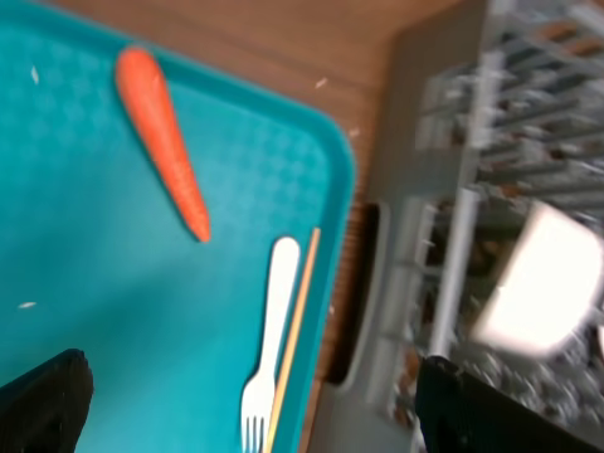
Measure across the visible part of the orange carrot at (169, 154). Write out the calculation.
Actual size ≈ 13.6 cm
Opposite edges: (127, 48), (204, 241)
Size in pixels = √((204 − 127)² + (241 − 48)²) = 208 px
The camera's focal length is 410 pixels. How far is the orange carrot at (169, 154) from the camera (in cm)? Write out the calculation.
Distance = focal length × actual size ÷ size in pixels = 410 × 13.6 ÷ 208 = 26.8 cm
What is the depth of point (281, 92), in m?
0.329
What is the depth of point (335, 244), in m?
0.326
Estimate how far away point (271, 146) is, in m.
0.322
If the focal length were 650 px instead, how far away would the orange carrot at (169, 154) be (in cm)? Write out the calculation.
Distance = focal length × actual size ÷ size in pixels = 650 × 13.6 ÷ 208 = 42.5 cm
